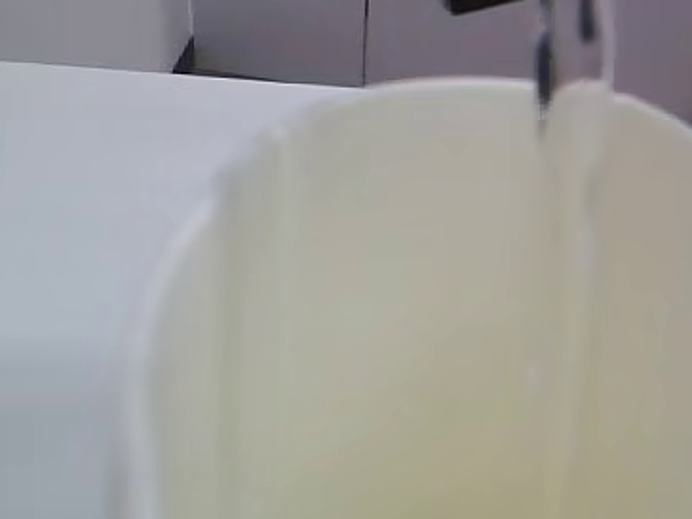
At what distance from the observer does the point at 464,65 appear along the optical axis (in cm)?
202.7

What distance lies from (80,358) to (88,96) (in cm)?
20.0

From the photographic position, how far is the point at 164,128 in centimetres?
43.5

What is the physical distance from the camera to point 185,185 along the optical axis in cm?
39.1

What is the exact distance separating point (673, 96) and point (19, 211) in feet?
6.533

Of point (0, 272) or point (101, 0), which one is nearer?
point (0, 272)

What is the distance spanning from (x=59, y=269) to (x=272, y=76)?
1730 mm

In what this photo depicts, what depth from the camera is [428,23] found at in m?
1.972

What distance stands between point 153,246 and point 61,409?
0.288ft

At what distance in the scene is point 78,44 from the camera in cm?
127.2

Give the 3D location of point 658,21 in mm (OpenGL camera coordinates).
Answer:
(692, 527, -2017)

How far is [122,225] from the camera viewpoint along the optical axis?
36.4cm

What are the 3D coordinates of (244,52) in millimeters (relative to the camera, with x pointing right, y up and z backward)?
(-212, 436, -1988)

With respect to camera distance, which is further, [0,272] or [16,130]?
[16,130]

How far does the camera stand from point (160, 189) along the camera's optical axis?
38.9 centimetres

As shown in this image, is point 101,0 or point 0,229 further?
point 101,0

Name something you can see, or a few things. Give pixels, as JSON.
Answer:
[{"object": "paper cup", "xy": [487, 424]}]

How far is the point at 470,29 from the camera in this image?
1982 mm
